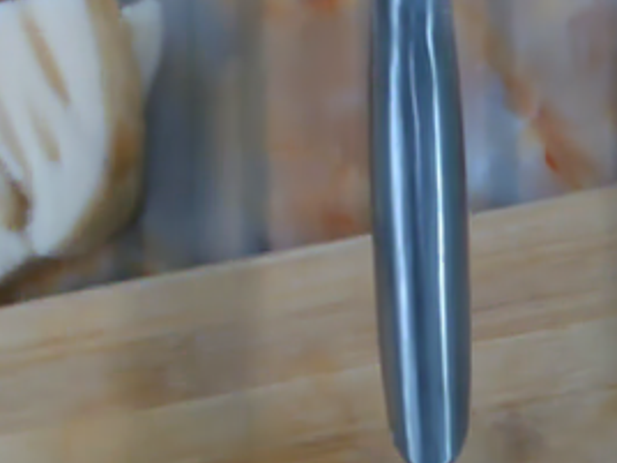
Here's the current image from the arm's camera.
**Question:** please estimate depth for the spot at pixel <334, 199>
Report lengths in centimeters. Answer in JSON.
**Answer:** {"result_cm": 33.7}

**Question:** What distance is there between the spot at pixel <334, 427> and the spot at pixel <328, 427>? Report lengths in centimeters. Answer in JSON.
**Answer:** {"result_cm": 0.2}

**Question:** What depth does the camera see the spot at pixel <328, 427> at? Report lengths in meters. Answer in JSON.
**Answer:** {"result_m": 0.307}

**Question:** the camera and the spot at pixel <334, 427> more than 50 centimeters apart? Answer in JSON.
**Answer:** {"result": false}

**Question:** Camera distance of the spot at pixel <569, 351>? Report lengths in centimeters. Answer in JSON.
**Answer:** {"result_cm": 30.0}

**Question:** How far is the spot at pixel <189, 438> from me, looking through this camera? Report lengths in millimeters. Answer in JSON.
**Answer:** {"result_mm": 313}

